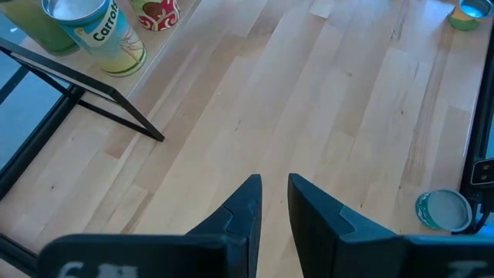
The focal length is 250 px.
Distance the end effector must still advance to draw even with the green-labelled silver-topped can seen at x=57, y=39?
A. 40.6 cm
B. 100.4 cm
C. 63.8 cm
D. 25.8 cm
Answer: D.
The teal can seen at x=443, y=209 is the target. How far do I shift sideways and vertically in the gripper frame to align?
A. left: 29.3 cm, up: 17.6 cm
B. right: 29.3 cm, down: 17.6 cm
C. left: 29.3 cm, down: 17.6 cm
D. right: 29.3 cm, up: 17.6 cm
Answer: B.
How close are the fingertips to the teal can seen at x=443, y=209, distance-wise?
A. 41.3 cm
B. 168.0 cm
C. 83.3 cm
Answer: A.
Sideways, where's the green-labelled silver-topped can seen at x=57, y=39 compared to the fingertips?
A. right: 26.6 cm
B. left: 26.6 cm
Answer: B.
